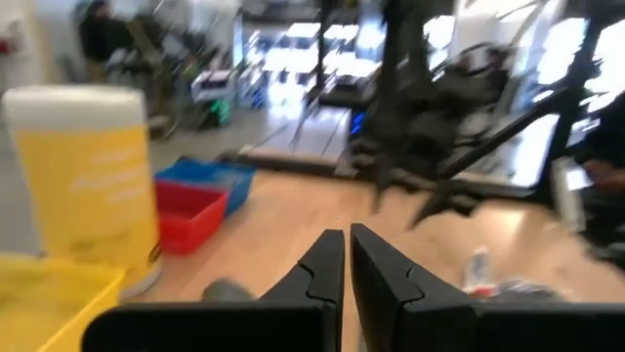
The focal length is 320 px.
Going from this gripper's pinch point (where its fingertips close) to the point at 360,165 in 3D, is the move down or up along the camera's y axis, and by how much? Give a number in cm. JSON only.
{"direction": "up", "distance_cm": 4.0}

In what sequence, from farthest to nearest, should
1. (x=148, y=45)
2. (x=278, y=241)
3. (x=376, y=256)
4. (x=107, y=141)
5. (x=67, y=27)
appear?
(x=148, y=45), (x=67, y=27), (x=278, y=241), (x=107, y=141), (x=376, y=256)

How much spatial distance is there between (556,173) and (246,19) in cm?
443.7

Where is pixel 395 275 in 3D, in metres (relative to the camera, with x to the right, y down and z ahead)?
(0.018, 0.021, 0.069)

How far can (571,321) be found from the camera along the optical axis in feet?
0.116

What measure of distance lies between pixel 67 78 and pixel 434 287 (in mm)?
4403

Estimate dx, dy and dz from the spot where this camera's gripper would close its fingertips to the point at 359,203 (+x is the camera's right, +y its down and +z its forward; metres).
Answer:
(0.078, 0.027, 0.511)

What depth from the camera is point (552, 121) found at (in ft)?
2.014

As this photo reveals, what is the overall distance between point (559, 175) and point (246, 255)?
2.002 feet

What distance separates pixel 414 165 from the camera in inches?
16.63

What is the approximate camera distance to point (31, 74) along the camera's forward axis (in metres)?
2.995

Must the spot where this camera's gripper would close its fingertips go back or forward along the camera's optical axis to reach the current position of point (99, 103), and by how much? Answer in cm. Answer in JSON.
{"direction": "forward", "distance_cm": 16.3}

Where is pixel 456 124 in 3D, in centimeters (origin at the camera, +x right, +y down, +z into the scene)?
(17.7, -6.9, 39.4)

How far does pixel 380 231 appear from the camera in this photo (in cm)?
52.0

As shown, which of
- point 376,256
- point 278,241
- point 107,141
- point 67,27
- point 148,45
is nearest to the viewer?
point 376,256

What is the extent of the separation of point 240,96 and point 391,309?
486.6cm

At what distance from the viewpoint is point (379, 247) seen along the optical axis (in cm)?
8.5

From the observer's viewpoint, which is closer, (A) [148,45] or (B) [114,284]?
(B) [114,284]

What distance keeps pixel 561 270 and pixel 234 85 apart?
4667 mm

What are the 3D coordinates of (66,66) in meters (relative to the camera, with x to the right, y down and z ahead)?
(-2.655, -1.219, 3.348)

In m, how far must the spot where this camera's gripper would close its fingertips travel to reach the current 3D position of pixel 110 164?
0.269

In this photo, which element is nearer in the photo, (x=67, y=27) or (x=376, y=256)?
(x=376, y=256)

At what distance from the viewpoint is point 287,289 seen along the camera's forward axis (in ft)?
0.208

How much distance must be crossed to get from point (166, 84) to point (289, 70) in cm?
170.6

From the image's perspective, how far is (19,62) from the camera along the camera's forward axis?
9.435 feet

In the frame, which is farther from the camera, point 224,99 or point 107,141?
point 224,99

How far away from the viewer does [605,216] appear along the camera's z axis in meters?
0.635
